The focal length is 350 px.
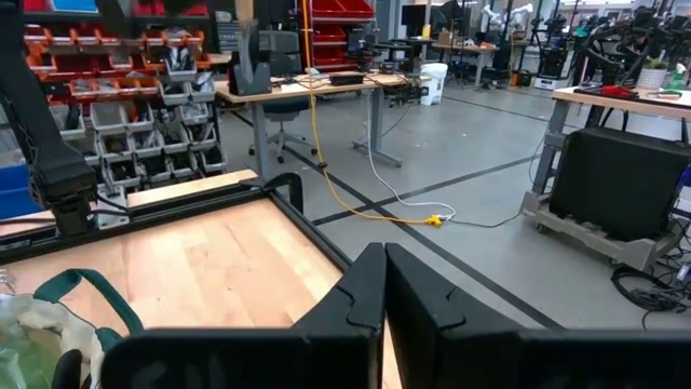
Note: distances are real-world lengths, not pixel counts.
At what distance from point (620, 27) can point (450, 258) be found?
1816 mm

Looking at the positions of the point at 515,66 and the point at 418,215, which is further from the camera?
the point at 515,66

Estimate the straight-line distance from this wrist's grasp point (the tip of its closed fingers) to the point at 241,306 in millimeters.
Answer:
450

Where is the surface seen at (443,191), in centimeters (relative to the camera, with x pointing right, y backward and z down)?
(77.0, -279.5, -3.8)

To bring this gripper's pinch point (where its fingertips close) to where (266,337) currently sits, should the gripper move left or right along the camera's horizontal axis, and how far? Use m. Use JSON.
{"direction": "left", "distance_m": 0.019}

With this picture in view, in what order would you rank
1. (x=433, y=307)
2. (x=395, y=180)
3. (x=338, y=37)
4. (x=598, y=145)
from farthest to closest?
(x=338, y=37), (x=395, y=180), (x=598, y=145), (x=433, y=307)

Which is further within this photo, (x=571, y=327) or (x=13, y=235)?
(x=571, y=327)

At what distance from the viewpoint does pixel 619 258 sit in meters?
1.766

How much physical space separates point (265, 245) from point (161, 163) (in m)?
1.887

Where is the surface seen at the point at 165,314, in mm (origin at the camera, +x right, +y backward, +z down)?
(-255, -486, 166)

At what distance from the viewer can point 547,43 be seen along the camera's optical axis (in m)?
5.962

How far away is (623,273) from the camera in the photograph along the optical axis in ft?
5.842

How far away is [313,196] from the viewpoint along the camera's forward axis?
2711 mm

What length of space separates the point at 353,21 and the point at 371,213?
396.1 centimetres

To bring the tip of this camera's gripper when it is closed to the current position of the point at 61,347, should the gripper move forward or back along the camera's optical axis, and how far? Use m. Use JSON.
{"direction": "forward", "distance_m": 0.196}

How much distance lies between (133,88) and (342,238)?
59.44 inches

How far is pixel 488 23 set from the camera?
613.7cm

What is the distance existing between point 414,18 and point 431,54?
1188mm

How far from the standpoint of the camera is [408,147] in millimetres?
3747

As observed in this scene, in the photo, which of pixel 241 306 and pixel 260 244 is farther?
pixel 260 244

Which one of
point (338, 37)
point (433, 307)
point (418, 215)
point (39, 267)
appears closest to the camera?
point (433, 307)

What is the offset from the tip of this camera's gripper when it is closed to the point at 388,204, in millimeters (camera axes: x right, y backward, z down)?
(294, -2495, 43)

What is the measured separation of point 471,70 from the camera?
22.313 ft

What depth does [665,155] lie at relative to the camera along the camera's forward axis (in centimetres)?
164.9

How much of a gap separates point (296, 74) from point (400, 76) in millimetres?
956

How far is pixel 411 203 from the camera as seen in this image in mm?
2624

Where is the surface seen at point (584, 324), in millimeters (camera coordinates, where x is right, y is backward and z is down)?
(1070, -1553, 577)
